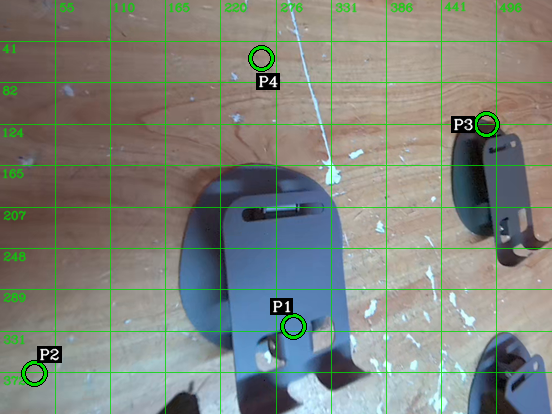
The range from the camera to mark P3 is 26.3 centimeters.
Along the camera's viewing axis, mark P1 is 16.6 centimeters out.
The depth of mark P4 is 18.7 centimeters.
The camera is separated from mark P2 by 14.6 centimeters.
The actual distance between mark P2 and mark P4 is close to 15.0 centimeters.
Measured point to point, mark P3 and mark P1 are 21.1 centimeters apart.
